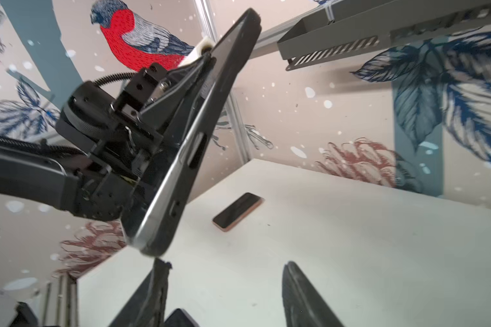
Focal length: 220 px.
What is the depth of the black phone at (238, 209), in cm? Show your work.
True size ≈ 14.9 cm
Edge pixels: (217, 226), (257, 195)
Size in the image = √((257 - 217)² + (226 - 195)²) = 51 px
Distance = focal length × true size / size in the image = 220 × 14.9 / 51 = 64.3 cm
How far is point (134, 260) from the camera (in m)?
0.603
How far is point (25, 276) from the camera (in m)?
0.599
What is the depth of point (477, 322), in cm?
28.2
